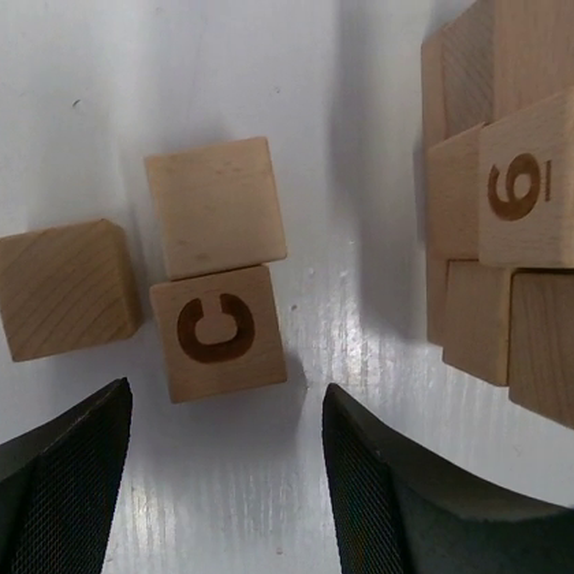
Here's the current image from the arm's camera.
Input: Slicing the image top to bottom at a point between the plain smooth cube @ (215, 204) and the wood block tower @ (555, 231), would the plain smooth cube @ (215, 204) be in the left or right half?
Output: Left.
Input: Suppose a tracker confused the two and placed the wood block tower @ (555, 231) at the plain smooth cube @ (215, 204)'s location. In the image, is its error toward the right or left?
Output: Left.
